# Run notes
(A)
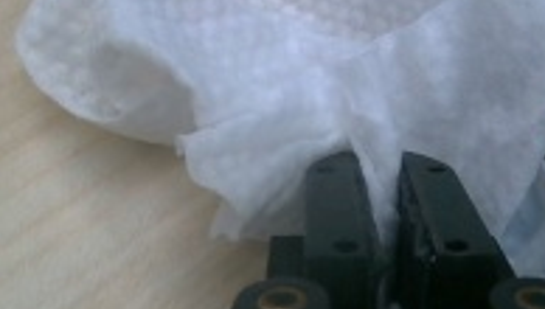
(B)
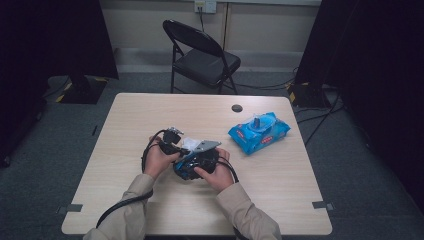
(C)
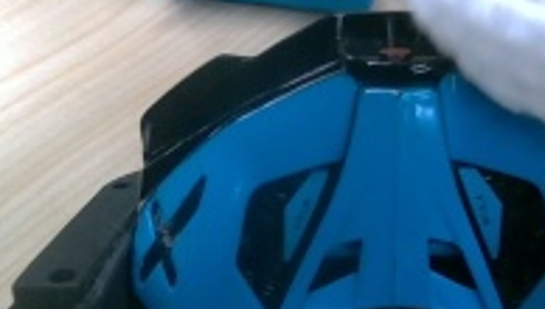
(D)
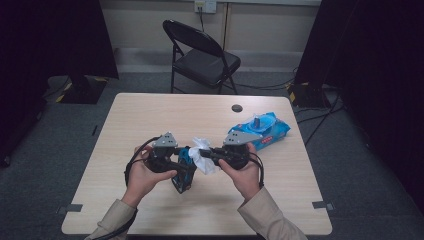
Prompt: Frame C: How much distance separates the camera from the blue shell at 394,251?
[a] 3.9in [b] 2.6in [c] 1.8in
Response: [b]

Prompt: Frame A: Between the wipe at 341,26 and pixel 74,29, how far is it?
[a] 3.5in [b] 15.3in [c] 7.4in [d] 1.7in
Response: [d]

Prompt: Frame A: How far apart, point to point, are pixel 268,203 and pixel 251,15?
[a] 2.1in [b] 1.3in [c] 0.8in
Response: [b]

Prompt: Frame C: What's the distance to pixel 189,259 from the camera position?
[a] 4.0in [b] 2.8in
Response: [b]

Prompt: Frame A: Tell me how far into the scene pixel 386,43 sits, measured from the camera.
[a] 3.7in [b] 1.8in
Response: [a]

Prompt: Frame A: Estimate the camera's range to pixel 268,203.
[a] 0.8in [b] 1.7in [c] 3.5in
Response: [c]

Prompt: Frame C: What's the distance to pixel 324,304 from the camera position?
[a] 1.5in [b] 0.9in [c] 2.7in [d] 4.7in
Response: [c]

